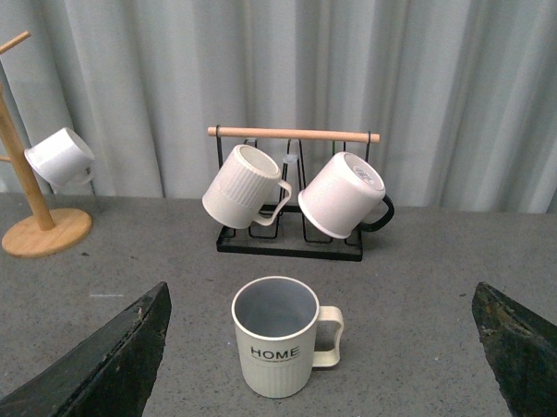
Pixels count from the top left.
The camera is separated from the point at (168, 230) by 628 millimetres.
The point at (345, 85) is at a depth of 621 millimetres.
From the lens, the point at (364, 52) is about 573 millimetres away.
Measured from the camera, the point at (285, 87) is 607 millimetres away.
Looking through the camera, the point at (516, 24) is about 545 millimetres away.
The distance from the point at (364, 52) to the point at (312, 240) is 308 millimetres.
